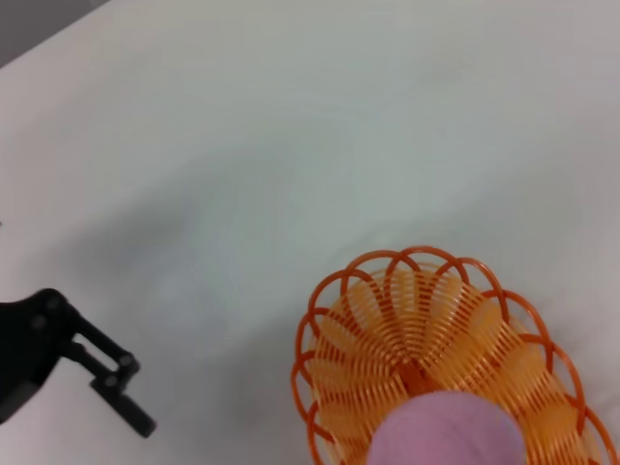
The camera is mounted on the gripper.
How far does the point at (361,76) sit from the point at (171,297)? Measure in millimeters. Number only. 213
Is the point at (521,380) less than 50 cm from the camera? Yes.
